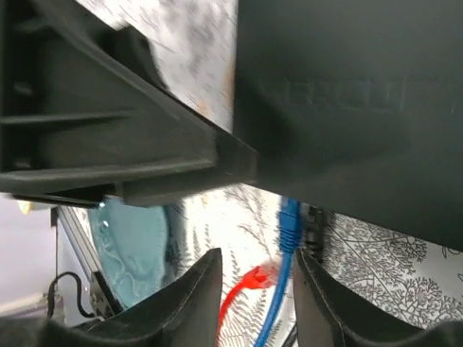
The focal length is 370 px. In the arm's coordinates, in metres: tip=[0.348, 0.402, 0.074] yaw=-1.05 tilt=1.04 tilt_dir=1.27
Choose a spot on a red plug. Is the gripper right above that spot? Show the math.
Red plug: at (258, 277)
Going straight down, the gripper lands at: (348, 233)
Error right in the picture ≈ -0.067 m
Error up in the picture ≈ -0.043 m
Picture right, in the arm's axes = (cos(yaw), sin(yaw)) = (cos(-1.05), sin(-1.05)) = (0.498, -0.867)
Picture up, in the arm's axes = (-sin(yaw), cos(yaw)) = (0.867, 0.498)
Move = error right * picture right + error up * picture up = -0.067 * (0.498, -0.867) + (-0.043) * (0.867, 0.498) = (-0.071, 0.037) m
Target = tip + move = (0.348, 0.402) + (-0.071, 0.037) = (0.277, 0.439) m
Distance to move = sqrt((-0.071)^2 + 0.037^2) = 0.080 m
Lined up (within 0.02 m)? 0.080 >= 0.02, so no
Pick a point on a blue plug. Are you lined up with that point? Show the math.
Blue plug: at (289, 224)
Going straight down, the gripper lands at: (348, 233)
Error right in the picture ≈ -0.026 m
Error up in the picture ≈ 0.002 m
Picture right, in the arm's axes = (cos(yaw), sin(yaw)) = (cos(-1.05), sin(-1.05)) = (0.498, -0.867)
Picture up, in the arm's axes = (-sin(yaw), cos(yaw)) = (0.867, 0.498)
Move = error right * picture right + error up * picture up = -0.026 * (0.498, -0.867) + 0.002 * (0.867, 0.498) = (-0.011, 0.024) m
Target = tip + move = (0.348, 0.402) + (-0.011, 0.024) = (0.337, 0.426) m
Distance to move = sqrt((-0.011)^2 + 0.024^2) = 0.026 m
Lined up (within 0.02 m)? 0.026 >= 0.02, so no
